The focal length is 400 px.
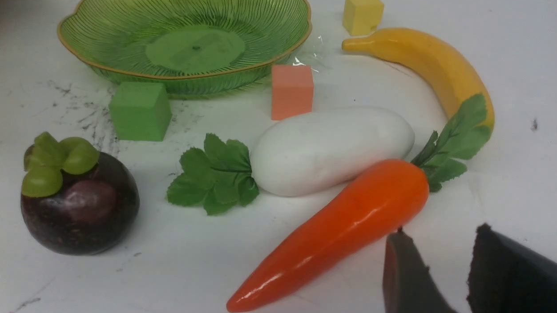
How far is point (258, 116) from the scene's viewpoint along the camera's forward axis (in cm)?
35.9

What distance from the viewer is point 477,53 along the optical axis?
0.45 metres

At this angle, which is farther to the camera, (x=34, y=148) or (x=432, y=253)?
(x=432, y=253)

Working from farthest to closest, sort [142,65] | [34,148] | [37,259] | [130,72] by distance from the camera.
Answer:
[142,65] > [130,72] > [37,259] > [34,148]

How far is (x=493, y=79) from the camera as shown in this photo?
40.8 cm

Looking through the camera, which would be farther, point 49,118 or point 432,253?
point 49,118

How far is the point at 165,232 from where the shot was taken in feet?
0.87

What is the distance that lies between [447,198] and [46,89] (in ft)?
1.19

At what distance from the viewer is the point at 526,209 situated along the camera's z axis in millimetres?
285

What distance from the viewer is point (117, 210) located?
23.4cm

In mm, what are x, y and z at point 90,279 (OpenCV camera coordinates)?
(-111, 73, 239)

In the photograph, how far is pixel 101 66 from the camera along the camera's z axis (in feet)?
1.13

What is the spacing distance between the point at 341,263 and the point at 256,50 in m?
0.28

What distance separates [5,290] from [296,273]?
0.550 ft

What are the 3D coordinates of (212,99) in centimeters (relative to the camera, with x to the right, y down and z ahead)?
(-6.1, -5.3, 37.7)

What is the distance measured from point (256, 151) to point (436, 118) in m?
0.18

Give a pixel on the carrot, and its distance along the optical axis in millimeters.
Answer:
(348, 214), 237 millimeters

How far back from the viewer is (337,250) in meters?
0.23
